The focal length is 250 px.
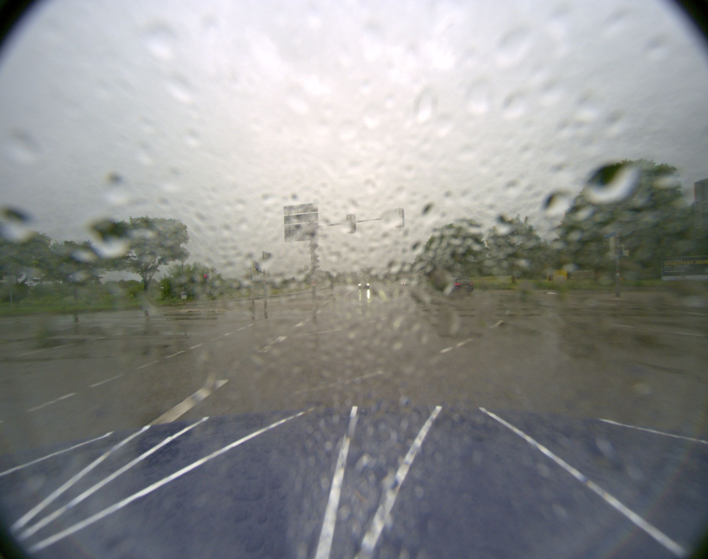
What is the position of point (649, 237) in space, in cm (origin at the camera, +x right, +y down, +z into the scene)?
(2588, -391, 2189)

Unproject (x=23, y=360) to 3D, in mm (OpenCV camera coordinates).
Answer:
(-8101, 1923, 6074)

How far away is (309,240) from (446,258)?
102 feet

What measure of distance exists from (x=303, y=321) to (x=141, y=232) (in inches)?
1005

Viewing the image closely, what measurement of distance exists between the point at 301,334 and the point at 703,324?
40.1 ft

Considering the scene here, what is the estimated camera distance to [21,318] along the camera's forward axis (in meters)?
17.2

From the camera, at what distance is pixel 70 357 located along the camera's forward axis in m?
6.21

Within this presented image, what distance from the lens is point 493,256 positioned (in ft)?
118

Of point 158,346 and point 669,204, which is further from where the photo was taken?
point 669,204

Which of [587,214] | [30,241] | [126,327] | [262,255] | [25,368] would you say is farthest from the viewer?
[30,241]

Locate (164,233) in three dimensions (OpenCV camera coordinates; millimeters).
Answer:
(-19613, -5015, 25471)

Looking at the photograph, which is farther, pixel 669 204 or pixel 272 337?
pixel 669 204

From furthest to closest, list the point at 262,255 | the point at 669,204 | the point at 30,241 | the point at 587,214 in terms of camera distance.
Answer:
the point at 30,241
the point at 587,214
the point at 669,204
the point at 262,255

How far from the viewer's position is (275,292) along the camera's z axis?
116 feet

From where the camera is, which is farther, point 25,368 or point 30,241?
point 30,241

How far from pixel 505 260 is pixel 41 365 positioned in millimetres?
40114

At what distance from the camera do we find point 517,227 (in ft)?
104

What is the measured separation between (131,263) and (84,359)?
80.5ft

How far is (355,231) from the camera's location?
1711cm

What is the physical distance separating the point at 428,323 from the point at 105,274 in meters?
37.5

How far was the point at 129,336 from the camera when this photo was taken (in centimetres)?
858

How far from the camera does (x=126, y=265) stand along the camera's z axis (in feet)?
80.8

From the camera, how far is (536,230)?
1213 inches
